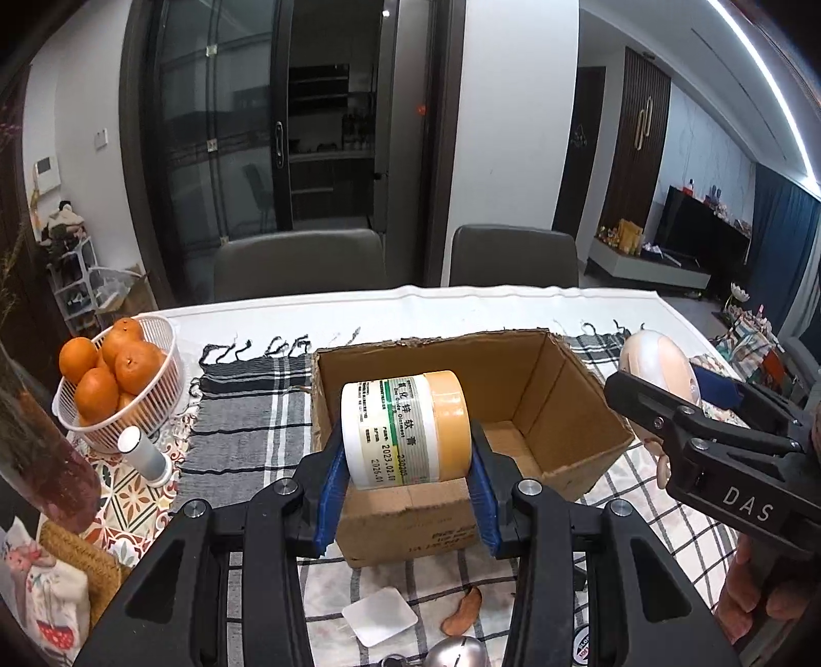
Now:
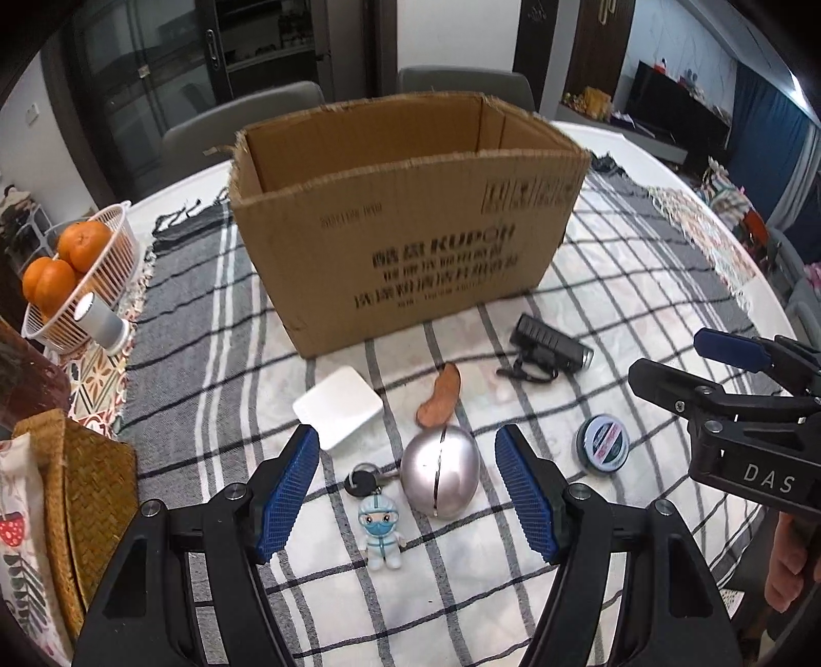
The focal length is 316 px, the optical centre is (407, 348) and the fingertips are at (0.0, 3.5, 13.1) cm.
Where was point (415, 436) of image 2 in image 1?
[439, 642]
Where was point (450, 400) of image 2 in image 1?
[471, 618]
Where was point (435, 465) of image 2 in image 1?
[454, 662]
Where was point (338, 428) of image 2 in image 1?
[376, 635]
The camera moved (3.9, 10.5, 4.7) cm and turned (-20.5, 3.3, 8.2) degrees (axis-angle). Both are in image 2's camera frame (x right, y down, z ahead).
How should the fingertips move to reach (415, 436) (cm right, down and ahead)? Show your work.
Same point in image 1: (439, 642)
Lens distortion: too large to triangulate
Depth by eye ≈ 20.4 cm
Right of the camera = (x − centre x) × depth ÷ focal length = (415 − 407) × 20.4 ÷ 316 = 0.5 cm
Down from the camera = (y − centre y) × depth ÷ focal length = (436 − 348) × 20.4 ÷ 316 = 5.7 cm
From the fingertips = (right, down, depth) − fingertips = (0.5, 5.7, 20.4) − (0.0, 3.5, 13.1) = (0.5, 2.2, 7.3) cm
Is that point where the fingertips would close? no
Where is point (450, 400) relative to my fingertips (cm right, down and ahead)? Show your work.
Same point in image 1: (471, 618)
Lens distortion: too large to triangulate
Depth by eye ≈ 22.5 cm
Right of the camera = (x − centre x) × depth ÷ focal length = (450 − 407) × 22.5 ÷ 316 = 3.1 cm
Down from the camera = (y − centre y) × depth ÷ focal length = (400 − 348) × 22.5 ÷ 316 = 3.7 cm
From the fingertips = (right, down, depth) − fingertips = (3.1, 3.7, 22.5) − (0.0, 3.5, 13.1) = (3.1, 0.2, 9.4) cm
Is that point where the fingertips would close? no
